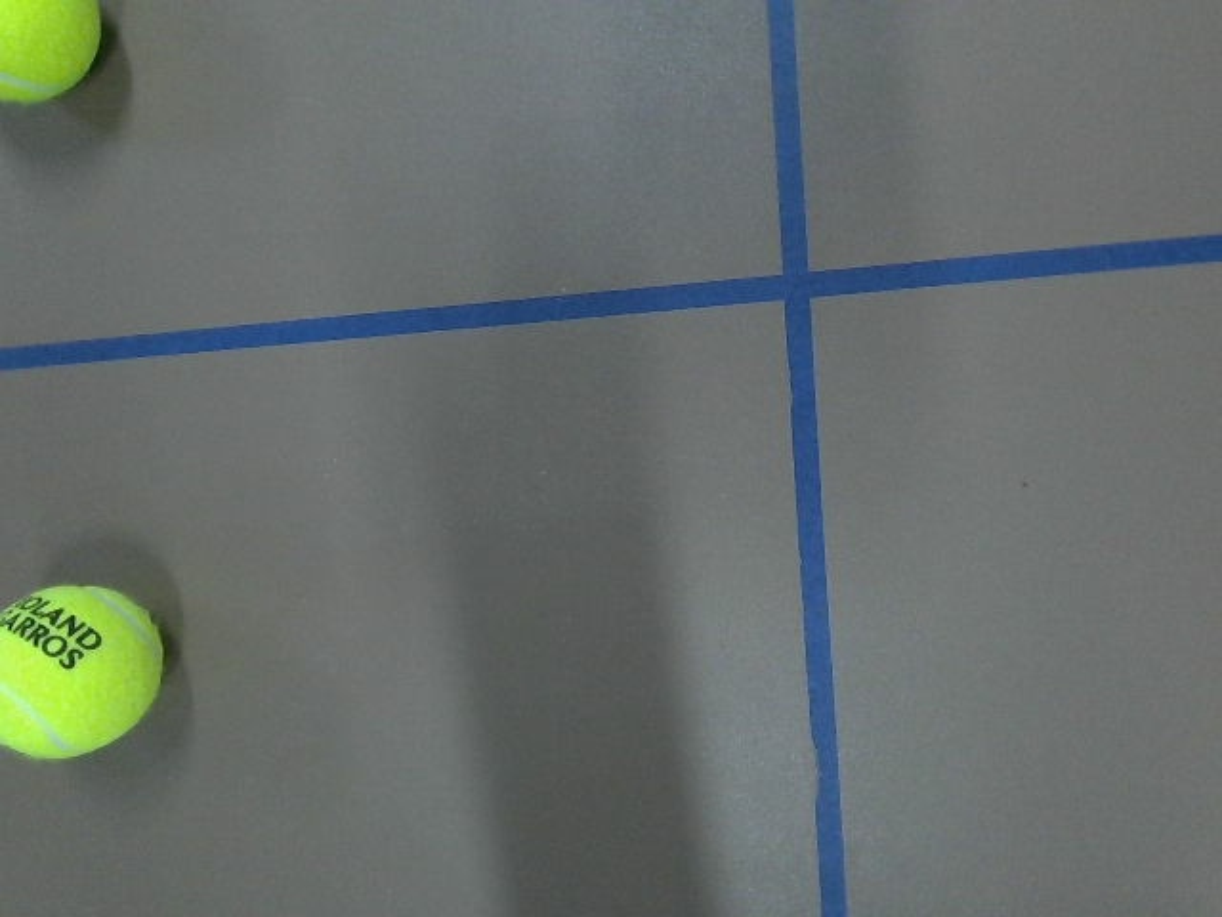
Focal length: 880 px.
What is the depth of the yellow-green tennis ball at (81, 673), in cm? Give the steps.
Actual size ≈ 6.5 cm
Endpoints: (81, 587), (81, 753)
Apparent size = 753 − 587 = 166 px
Depth = focal length × actual size ÷ apparent size = 880 × 6.5 ÷ 166 = 34.5 cm
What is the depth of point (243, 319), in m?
0.382
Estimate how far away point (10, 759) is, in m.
0.405
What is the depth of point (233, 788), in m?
0.391
